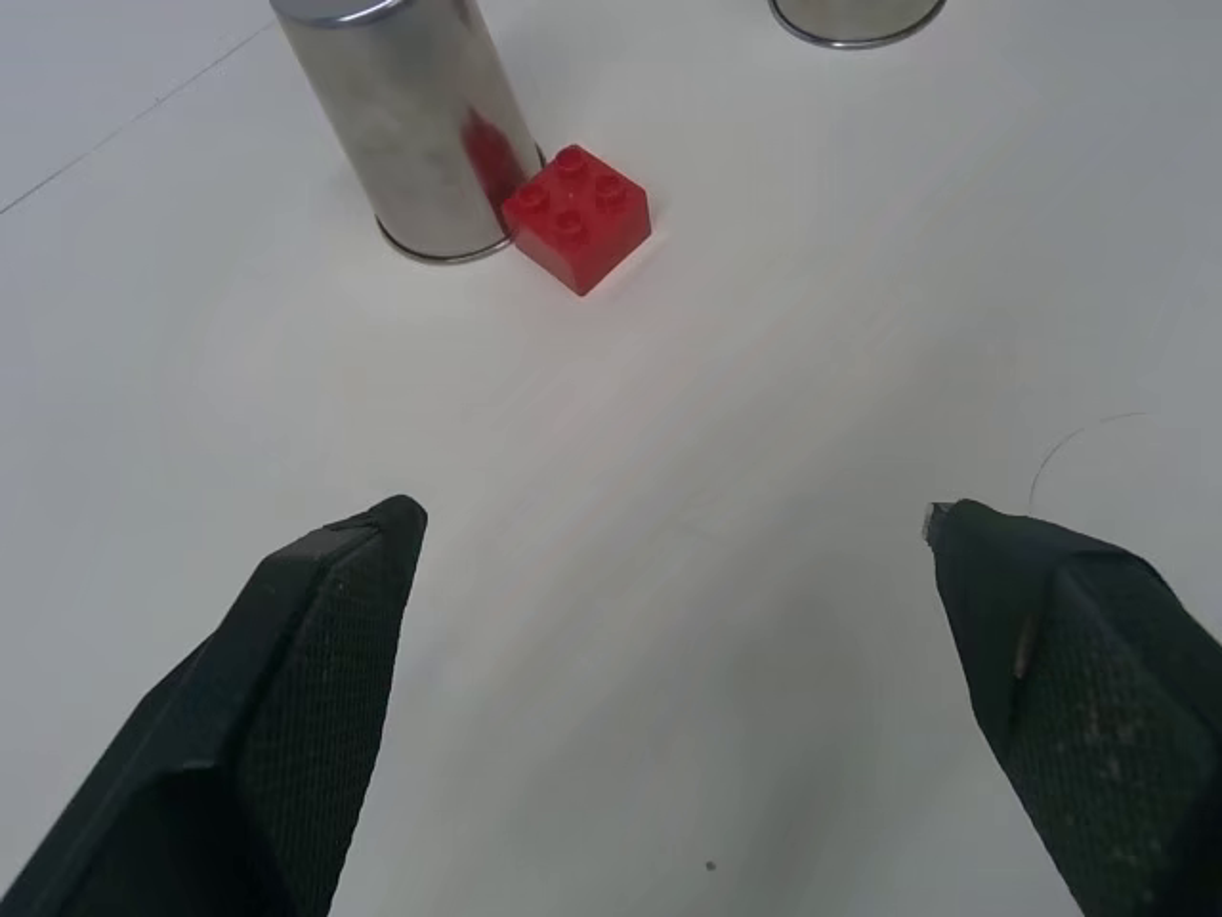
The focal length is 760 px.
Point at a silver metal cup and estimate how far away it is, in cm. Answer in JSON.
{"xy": [405, 75], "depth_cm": 19.0}
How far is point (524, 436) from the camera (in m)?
0.21
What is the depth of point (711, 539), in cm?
19.3
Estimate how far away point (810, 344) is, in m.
0.21
